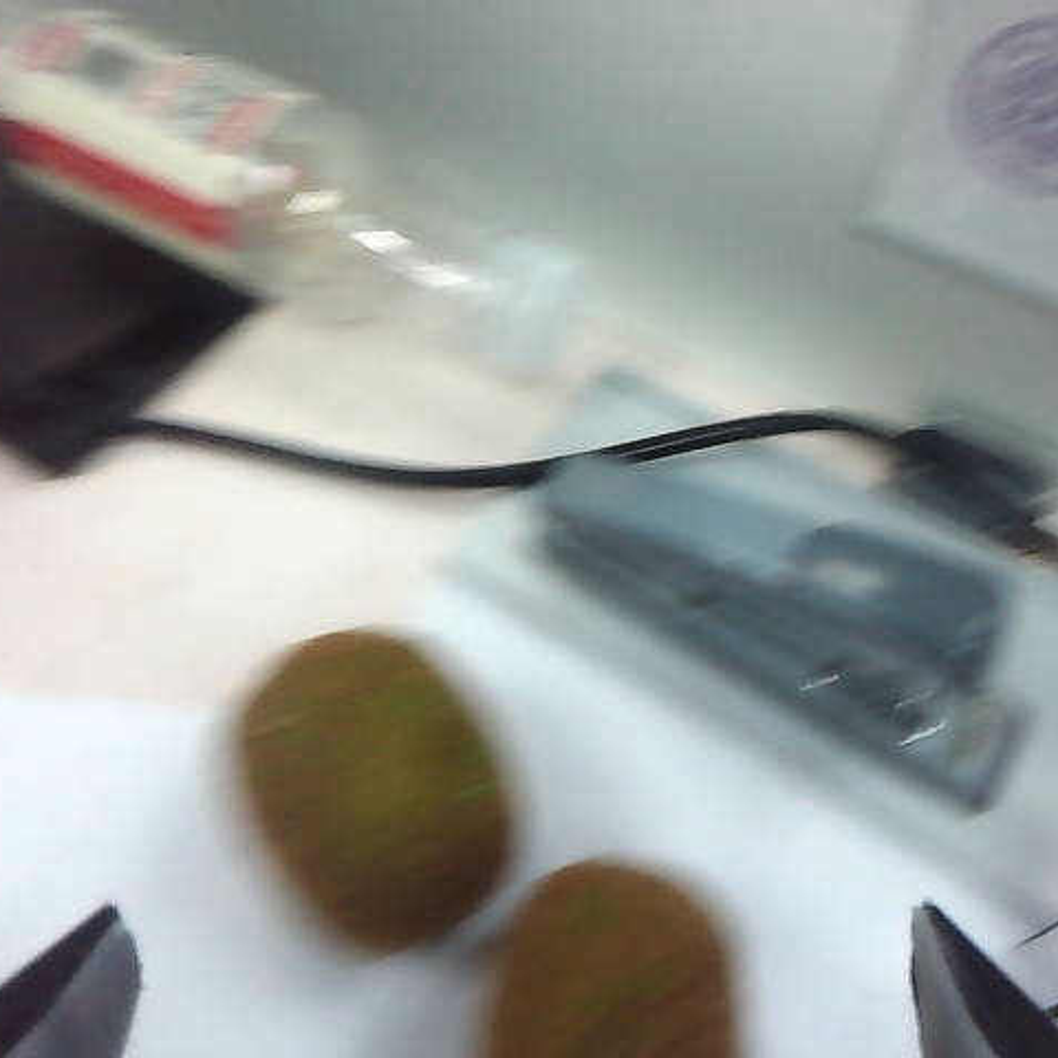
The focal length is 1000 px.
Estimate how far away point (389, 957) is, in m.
0.23
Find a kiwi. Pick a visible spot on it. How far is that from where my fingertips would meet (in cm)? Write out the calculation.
Where the fingertips would meet: pixel (520, 915), depth ≈ 9.6 cm
Kiwi: pixel (378, 803), depth ≈ 20.2 cm
Forward = object depth − fingertip depth = 20.2 − 9.6 = 10.6 cm
Right of the fingertips ≈ -3.9 cm
Down from the fingertips ≈ 1.9 cm
Total distance = √(forward² + right² + down²) = √(10.6² + (-3.9)² + 1.9²) = 11.5 cm
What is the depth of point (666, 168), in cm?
27.4
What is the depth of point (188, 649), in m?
0.27
